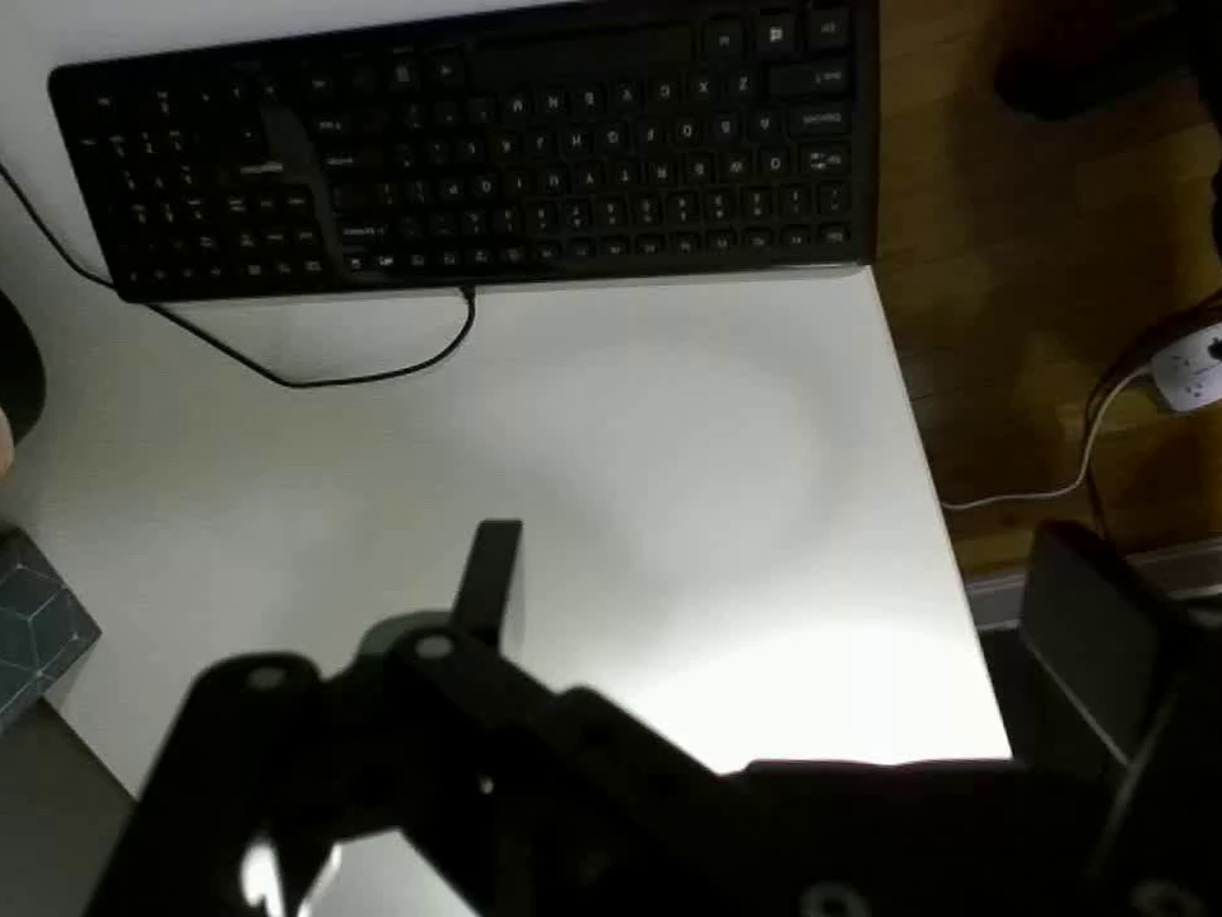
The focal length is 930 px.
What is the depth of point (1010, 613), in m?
1.374
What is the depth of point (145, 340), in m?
0.623
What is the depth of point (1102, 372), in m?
1.206
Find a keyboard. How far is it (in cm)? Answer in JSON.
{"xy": [629, 138], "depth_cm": 46.9}
